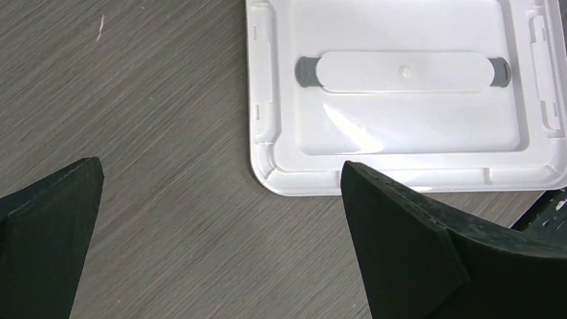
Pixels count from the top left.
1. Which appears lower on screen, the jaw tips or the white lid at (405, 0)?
The jaw tips
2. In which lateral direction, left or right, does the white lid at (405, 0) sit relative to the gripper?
Right
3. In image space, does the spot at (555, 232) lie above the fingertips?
No
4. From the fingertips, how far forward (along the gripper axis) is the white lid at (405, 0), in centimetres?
25.5 centimetres
